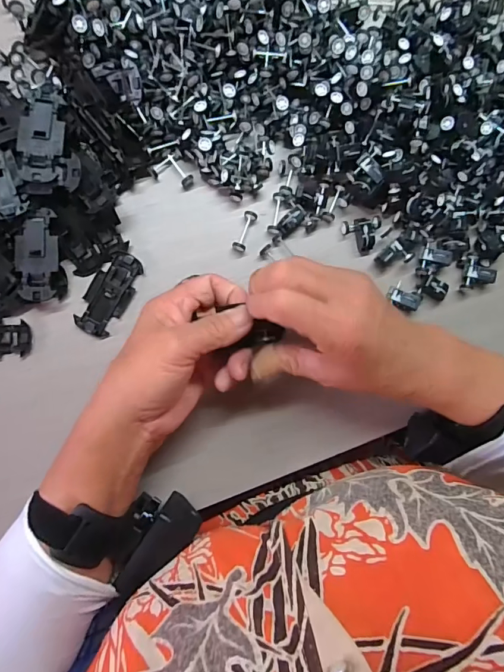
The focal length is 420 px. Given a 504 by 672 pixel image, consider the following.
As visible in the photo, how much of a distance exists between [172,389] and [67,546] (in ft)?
0.365

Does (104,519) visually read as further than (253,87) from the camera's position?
No

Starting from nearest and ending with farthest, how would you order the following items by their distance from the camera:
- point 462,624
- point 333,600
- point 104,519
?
1. point 462,624
2. point 333,600
3. point 104,519

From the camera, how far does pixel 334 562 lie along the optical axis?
0.232m

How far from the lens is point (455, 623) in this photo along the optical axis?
0.194m

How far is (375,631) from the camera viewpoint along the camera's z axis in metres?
0.202

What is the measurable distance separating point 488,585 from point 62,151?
36.0 cm

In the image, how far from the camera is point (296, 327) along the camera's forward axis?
0.238 meters

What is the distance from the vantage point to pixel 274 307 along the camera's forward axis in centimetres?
23.7

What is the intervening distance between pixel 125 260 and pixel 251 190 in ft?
0.367

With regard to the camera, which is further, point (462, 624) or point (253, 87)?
point (253, 87)

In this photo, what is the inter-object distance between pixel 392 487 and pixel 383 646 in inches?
3.50

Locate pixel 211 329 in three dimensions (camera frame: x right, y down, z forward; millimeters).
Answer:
(-25, -4, 258)

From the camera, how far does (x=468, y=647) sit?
18.5 cm

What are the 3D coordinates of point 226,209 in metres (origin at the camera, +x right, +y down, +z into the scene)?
(-0.020, -0.101, 0.333)

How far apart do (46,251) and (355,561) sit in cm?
28.1

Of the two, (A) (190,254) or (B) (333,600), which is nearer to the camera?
(B) (333,600)

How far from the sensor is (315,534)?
0.823 feet

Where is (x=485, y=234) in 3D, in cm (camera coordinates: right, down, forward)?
(19.6, -8.5, 35.0)

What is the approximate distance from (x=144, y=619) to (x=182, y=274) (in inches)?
9.06

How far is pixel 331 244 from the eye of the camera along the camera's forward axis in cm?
34.5

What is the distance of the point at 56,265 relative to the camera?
300 millimetres

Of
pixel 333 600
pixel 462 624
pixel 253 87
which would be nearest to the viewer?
pixel 462 624
